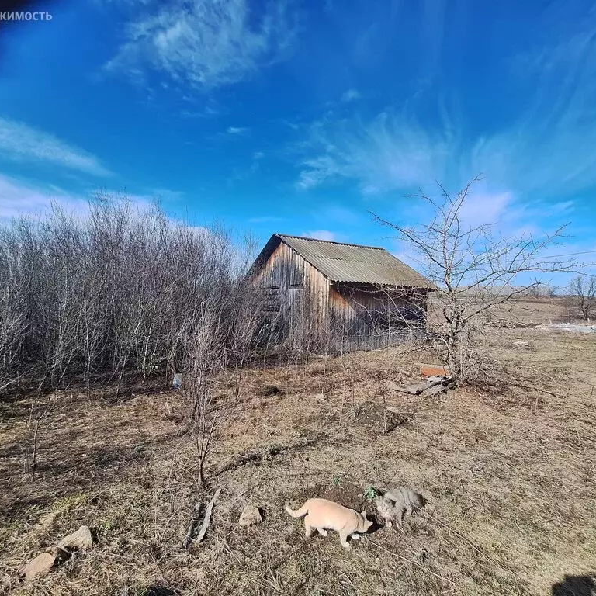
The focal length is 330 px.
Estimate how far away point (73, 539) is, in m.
2.58
